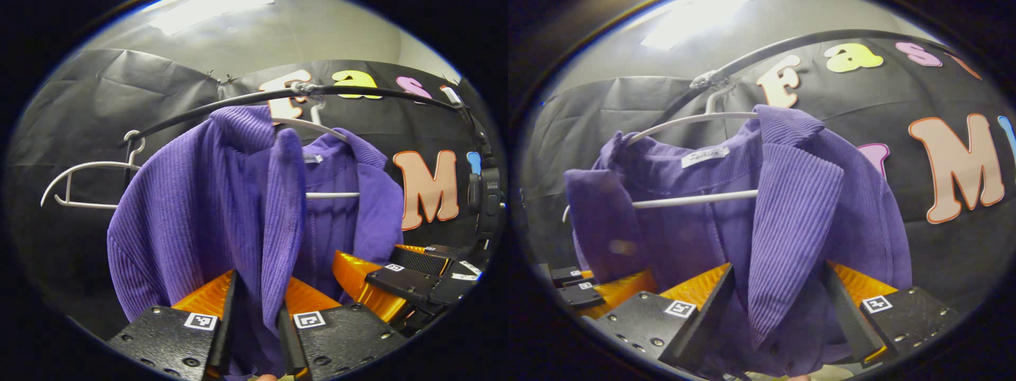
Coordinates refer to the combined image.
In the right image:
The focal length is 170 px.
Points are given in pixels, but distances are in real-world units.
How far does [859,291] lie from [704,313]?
0.307 ft

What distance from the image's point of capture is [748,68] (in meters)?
0.778

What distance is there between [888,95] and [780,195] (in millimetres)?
524

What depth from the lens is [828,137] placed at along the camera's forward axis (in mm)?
162

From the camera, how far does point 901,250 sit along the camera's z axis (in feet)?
0.456

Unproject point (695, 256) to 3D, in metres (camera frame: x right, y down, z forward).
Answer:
(-0.069, 0.077, 0.153)

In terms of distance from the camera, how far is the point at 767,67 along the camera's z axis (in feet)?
2.165

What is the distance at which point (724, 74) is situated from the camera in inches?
6.31

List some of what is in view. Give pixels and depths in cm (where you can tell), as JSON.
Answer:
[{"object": "white hanger", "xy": [689, 200]}, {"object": "small white label", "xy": [707, 157], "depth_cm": 17.2}]

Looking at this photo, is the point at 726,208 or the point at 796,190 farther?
the point at 726,208

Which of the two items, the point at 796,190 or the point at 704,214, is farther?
the point at 704,214

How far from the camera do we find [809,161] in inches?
4.42

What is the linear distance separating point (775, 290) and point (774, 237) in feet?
0.142

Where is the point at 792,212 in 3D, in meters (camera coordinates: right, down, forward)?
(0.019, 0.016, 0.107)

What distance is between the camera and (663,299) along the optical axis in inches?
2.52

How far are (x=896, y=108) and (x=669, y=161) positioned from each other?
1.783ft

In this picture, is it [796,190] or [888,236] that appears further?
[888,236]

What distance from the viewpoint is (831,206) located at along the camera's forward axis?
0.098 metres
